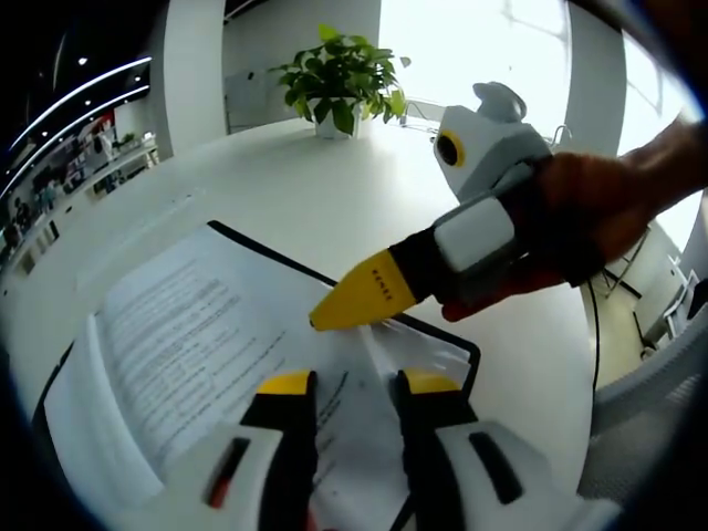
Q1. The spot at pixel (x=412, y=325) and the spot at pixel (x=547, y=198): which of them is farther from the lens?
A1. the spot at pixel (x=412, y=325)

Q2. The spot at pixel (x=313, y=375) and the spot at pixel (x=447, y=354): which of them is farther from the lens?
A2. the spot at pixel (x=447, y=354)

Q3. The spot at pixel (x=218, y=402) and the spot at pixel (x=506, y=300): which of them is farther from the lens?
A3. the spot at pixel (x=506, y=300)

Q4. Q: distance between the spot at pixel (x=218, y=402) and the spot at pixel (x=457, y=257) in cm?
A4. around 14.4 centimetres

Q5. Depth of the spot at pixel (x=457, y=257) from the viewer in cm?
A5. around 8.7 centimetres

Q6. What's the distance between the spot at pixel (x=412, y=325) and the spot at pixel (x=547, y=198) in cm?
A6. around 12.0 centimetres

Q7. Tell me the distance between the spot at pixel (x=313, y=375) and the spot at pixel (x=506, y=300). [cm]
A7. around 17.4 centimetres

